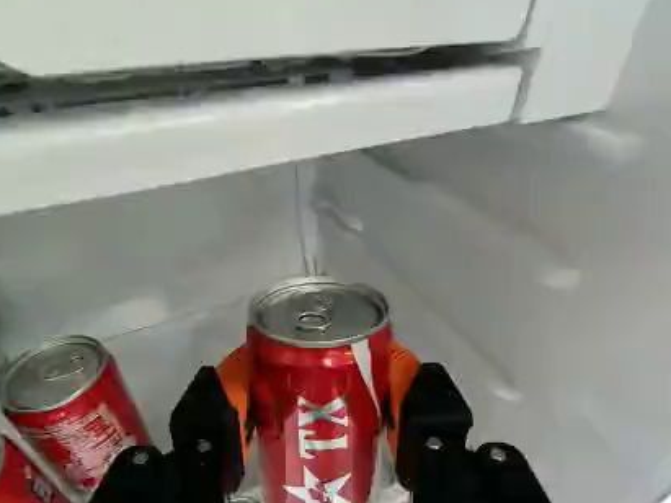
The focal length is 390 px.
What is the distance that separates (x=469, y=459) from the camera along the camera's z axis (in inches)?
4.81

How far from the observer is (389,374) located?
6.27 inches

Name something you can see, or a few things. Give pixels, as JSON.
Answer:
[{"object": "red can", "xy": [320, 449]}]

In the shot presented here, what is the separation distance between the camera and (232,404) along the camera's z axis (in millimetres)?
140

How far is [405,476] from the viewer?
0.417 ft
